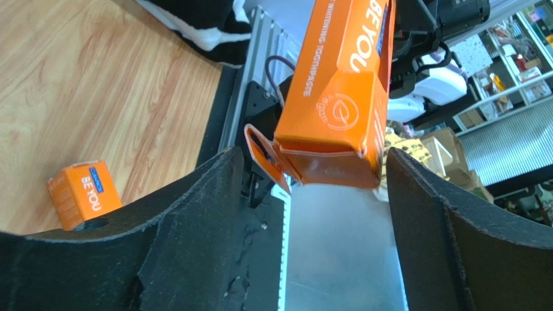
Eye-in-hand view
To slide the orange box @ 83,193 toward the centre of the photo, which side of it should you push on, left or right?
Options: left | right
left
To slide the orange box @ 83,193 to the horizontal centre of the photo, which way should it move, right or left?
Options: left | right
right
